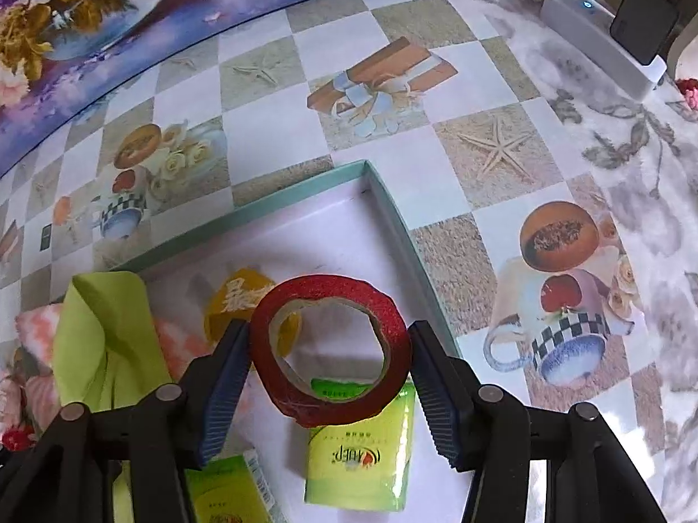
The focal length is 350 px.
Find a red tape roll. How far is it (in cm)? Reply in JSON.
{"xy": [289, 393], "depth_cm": 10.3}
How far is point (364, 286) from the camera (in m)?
0.116
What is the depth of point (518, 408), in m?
0.064
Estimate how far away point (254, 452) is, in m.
0.153
